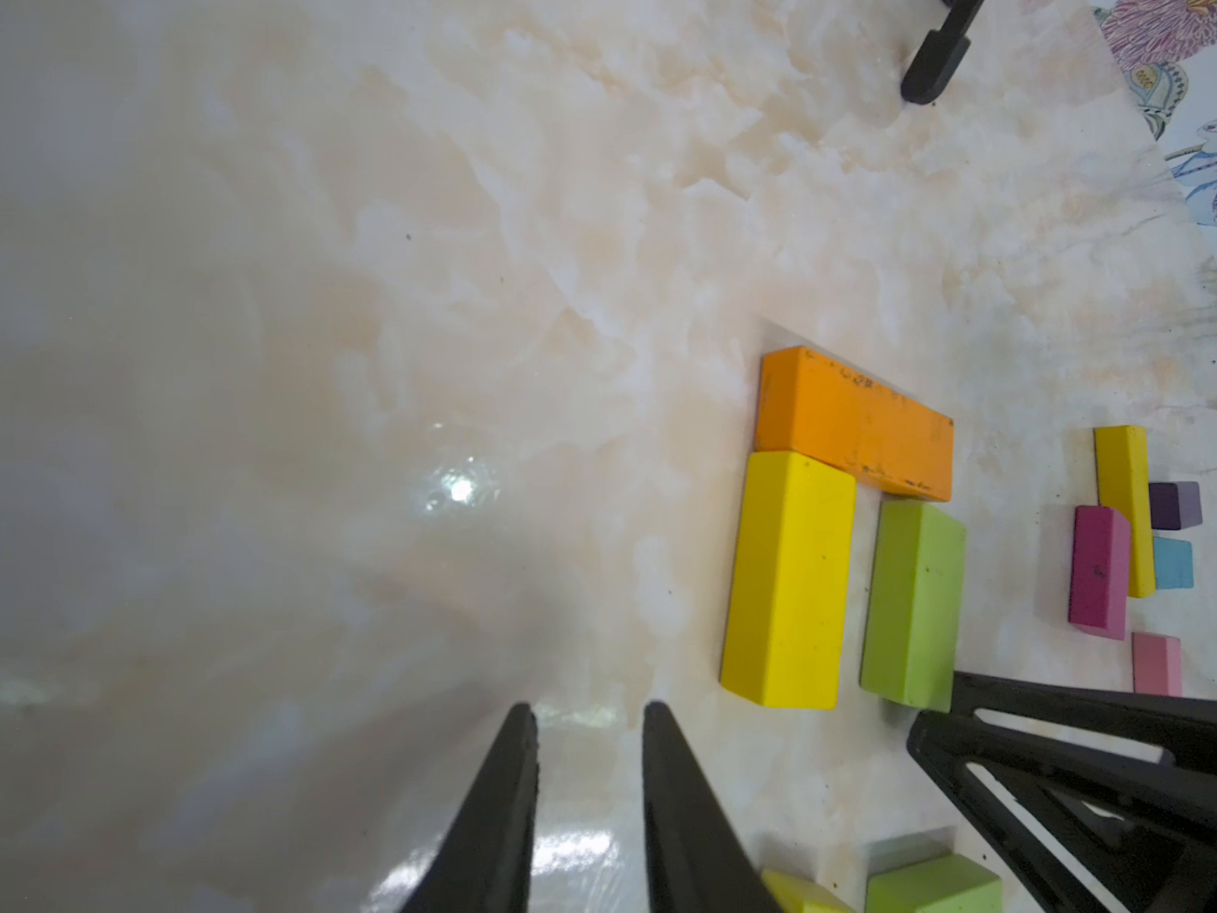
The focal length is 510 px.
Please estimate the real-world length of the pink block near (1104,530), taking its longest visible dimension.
2.4 inches

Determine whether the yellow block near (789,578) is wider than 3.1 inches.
nope

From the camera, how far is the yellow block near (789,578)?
5.1 inches

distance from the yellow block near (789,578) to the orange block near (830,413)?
1.8 inches

